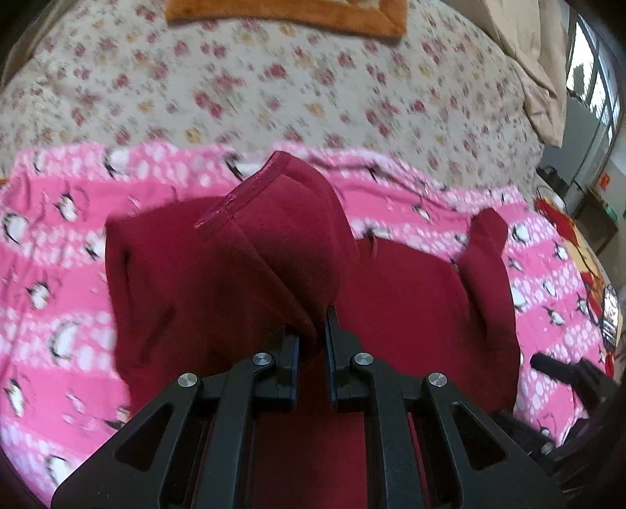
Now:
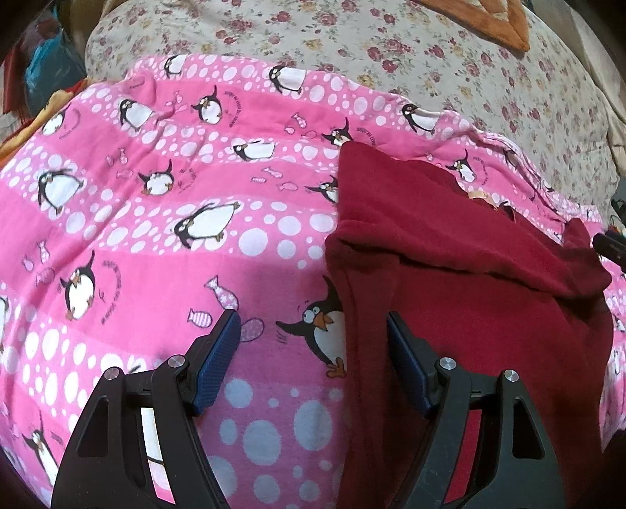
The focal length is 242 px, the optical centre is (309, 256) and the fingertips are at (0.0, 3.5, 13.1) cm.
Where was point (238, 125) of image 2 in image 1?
[89, 219]
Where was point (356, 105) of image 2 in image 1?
[178, 172]
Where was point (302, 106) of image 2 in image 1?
[133, 187]
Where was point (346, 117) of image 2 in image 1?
[173, 187]
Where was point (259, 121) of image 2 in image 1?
[105, 210]
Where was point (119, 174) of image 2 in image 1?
[15, 293]
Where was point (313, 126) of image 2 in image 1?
[148, 203]
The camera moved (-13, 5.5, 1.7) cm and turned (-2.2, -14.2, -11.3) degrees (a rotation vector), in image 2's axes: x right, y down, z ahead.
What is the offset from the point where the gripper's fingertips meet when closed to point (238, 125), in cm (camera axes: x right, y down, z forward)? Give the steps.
In image 1: (89, 219)
Lens distortion: too large to triangulate
Depth by eye ~ 27.0 cm
Right of the camera ~ -9.3 cm
Down from the camera ~ -16.9 cm
From the fingertips = (right, down, depth) - fingertips = (-9.3, -16.9, 27.0) - (0.0, 3.5, 13.1) = (-9.3, -20.4, 13.9) cm
Would closing now pinch that exact spot? no
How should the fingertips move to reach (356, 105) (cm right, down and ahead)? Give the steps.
In image 1: (178, 172)
Lens distortion: too large to triangulate
Depth by eye ~ 25.9 cm
Right of the camera ~ 5.9 cm
Down from the camera ~ -19.1 cm
From the fingertips = (right, down, depth) - fingertips = (5.9, -19.1, 25.9) - (0.0, 3.5, 13.1) = (5.9, -22.6, 12.8) cm
Would closing now pinch that exact spot? no
